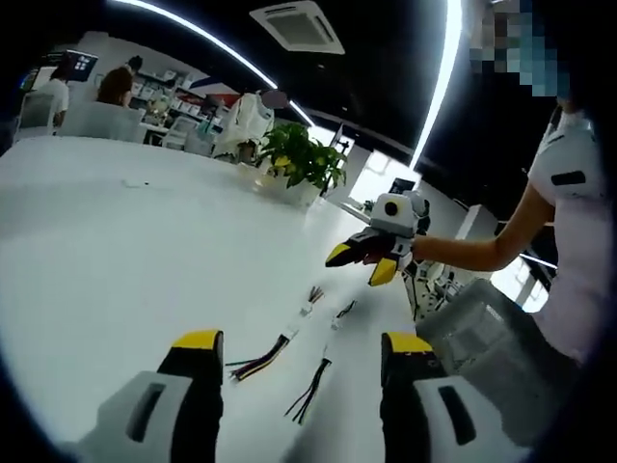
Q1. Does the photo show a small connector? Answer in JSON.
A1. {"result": true}

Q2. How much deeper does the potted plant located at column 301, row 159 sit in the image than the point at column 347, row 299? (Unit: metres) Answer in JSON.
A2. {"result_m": 0.404}

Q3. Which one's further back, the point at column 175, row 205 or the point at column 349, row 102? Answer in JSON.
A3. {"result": "point at column 349, row 102"}

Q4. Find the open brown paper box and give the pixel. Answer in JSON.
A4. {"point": null}

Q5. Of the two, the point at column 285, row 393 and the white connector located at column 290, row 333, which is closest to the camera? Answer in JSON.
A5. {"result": "point at column 285, row 393"}

